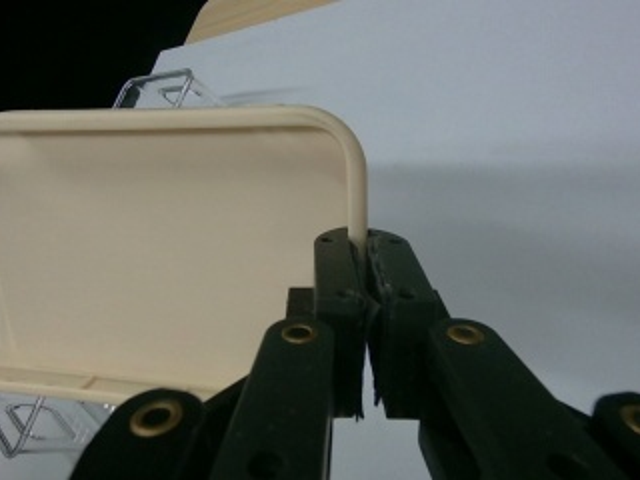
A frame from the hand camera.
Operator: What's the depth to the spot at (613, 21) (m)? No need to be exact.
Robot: About 0.20 metres
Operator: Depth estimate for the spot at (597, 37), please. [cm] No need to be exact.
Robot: About 20 centimetres
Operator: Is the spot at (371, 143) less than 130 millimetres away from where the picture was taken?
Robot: No
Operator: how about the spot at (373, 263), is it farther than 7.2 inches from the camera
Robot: No
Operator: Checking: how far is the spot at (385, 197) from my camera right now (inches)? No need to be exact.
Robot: About 10 inches
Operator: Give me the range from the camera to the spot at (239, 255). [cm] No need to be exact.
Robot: About 15 centimetres
